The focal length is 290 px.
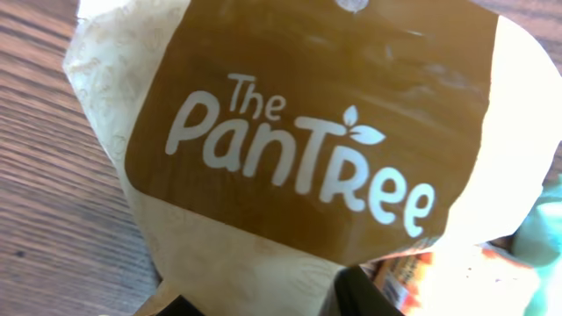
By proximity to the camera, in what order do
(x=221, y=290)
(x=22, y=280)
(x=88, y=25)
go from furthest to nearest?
(x=22, y=280)
(x=88, y=25)
(x=221, y=290)

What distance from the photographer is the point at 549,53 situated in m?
0.123

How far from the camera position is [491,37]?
0.125 meters

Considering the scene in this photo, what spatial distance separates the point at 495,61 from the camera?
0.127 metres

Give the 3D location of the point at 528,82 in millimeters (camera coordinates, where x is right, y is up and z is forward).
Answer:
(111, 35, 127)

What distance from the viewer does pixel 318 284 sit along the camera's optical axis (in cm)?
7.5

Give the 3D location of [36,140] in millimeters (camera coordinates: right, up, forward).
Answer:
(-106, 8, 122)

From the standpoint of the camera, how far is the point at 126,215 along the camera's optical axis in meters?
0.130

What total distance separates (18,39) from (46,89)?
0.021 metres

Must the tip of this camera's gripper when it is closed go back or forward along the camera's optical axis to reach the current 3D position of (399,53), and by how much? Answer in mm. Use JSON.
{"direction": "forward", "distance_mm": 30}

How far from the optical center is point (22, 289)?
135 millimetres

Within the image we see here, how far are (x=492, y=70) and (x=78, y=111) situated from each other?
0.599 ft

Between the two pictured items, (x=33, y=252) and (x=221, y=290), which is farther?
(x=33, y=252)

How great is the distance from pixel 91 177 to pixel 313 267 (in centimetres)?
10.7

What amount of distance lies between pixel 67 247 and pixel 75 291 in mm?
24

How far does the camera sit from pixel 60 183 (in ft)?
0.412

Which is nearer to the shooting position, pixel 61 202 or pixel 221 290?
pixel 221 290

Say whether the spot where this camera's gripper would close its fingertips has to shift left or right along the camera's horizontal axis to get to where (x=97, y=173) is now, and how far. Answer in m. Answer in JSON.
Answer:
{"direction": "left", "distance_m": 0.081}

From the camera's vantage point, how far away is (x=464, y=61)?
127 millimetres

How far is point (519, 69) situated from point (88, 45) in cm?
18.5

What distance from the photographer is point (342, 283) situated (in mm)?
67

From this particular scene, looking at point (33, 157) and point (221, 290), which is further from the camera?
point (33, 157)

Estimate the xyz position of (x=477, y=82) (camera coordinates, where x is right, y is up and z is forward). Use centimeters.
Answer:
(8.9, 3.5, 12.8)

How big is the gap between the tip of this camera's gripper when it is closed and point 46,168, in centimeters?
11.1

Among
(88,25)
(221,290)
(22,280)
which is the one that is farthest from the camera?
(22,280)

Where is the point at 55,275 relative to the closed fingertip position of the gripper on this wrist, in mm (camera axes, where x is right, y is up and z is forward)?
(-107, -22, 39)
